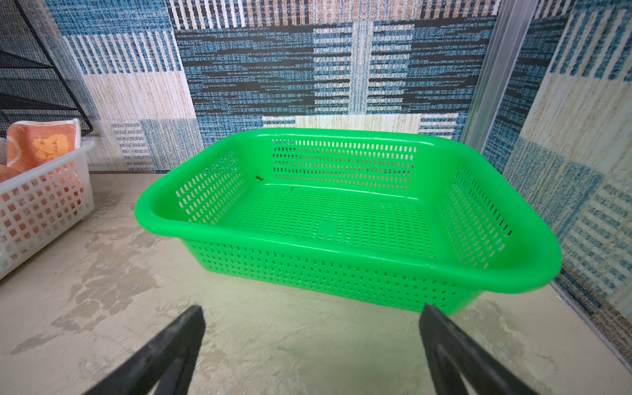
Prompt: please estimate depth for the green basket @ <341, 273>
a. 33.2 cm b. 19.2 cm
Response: b

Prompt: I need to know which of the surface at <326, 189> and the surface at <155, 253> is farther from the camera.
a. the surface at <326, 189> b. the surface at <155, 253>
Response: a

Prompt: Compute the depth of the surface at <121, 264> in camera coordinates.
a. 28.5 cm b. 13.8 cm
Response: a

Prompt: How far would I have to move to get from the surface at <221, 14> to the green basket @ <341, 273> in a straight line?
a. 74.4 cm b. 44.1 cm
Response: b

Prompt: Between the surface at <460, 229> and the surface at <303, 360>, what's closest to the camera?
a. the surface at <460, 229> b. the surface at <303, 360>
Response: b

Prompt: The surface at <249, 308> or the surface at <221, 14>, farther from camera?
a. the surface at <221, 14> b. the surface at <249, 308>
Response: a

